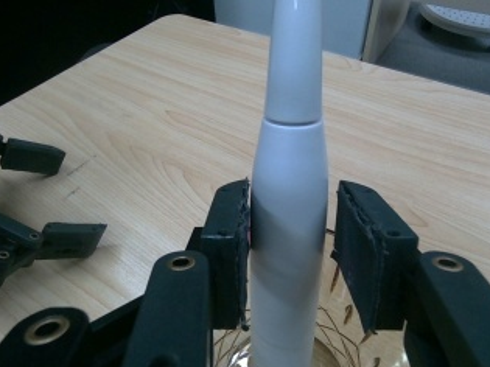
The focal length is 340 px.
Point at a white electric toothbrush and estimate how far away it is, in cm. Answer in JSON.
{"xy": [290, 170], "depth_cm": 8.7}
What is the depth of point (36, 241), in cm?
18.6
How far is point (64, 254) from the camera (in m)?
0.210
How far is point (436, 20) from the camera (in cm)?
154.6
